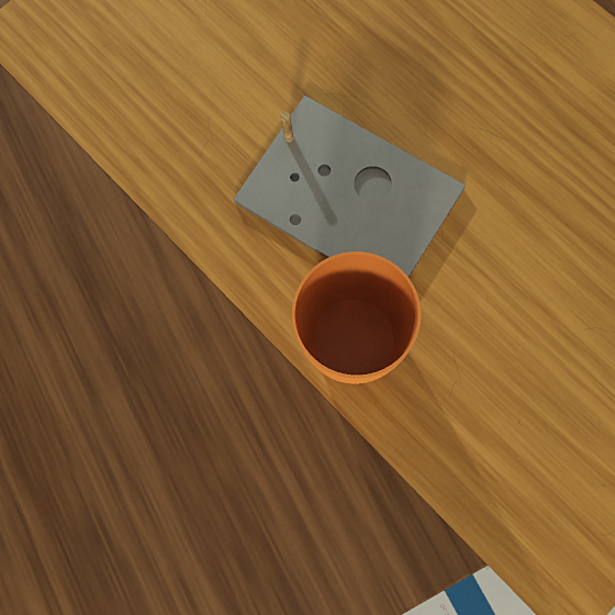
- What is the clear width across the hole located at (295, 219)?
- 0.008 meters.
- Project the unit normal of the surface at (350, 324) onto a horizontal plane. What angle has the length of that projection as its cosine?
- 90 deg.
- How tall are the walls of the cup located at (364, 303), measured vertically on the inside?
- 0.093 meters.
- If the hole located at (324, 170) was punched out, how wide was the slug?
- 0.009 meters.
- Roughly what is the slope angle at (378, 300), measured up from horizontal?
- 82 deg.
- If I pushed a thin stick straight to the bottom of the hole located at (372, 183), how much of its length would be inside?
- 0.004 meters.
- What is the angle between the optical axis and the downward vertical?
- 12 deg.
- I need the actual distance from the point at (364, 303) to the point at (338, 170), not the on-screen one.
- 0.098 meters.
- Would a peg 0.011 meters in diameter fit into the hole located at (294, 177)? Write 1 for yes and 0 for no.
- 0
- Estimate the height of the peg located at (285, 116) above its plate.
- 0.032 meters.
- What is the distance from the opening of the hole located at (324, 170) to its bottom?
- 0.005 meters.
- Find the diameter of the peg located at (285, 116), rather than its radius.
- 0.007 meters.
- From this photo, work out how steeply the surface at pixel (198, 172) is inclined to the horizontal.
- 0 deg.
